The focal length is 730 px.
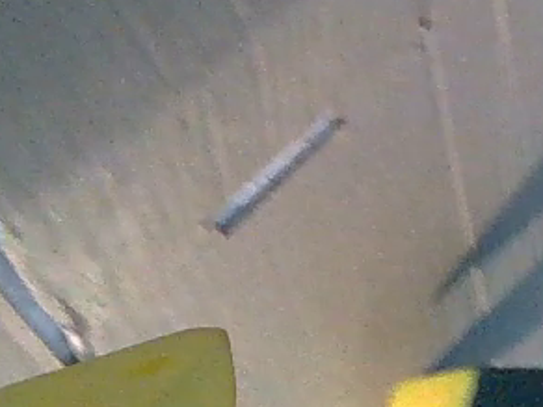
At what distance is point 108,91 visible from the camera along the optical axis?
18.3cm

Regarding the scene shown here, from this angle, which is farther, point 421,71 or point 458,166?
point 458,166

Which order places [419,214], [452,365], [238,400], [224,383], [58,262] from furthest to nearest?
[452,365] → [419,214] → [238,400] → [58,262] → [224,383]

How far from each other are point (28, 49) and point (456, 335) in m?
0.268

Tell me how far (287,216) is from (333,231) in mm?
27

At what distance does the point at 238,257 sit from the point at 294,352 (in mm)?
56

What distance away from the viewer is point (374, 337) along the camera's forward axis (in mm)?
310

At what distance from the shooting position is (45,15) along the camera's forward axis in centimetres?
16.6

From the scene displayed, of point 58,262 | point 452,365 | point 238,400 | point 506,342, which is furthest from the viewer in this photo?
point 506,342

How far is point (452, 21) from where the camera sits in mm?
279

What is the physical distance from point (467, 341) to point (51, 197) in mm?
261

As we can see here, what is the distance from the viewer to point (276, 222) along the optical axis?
24.3cm

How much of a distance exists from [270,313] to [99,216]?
3.25 inches

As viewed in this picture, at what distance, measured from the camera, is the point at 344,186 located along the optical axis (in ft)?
0.864

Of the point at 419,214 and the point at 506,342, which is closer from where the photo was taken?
the point at 419,214

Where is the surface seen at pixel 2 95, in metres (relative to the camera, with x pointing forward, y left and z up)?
(0.166, 0.057, 0.024)

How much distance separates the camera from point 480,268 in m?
0.366

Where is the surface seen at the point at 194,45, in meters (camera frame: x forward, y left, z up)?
(0.196, 0.020, 0.042)

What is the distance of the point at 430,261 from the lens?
32.4cm

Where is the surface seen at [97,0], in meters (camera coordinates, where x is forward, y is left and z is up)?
(0.173, 0.040, 0.047)

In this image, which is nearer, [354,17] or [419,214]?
[354,17]

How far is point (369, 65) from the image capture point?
0.250m

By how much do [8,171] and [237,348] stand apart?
10.5 centimetres
